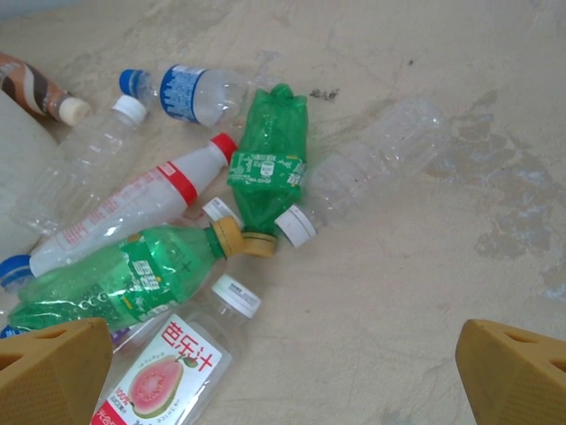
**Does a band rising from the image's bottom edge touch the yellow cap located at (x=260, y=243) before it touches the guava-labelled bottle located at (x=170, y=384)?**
No.

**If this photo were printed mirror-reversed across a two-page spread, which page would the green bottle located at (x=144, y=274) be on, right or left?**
Right.

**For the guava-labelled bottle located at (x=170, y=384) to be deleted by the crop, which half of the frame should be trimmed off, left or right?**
Left.

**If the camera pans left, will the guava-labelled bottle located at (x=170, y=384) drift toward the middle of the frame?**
Yes.

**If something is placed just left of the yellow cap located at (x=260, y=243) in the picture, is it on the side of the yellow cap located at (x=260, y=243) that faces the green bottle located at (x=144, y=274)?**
Yes.

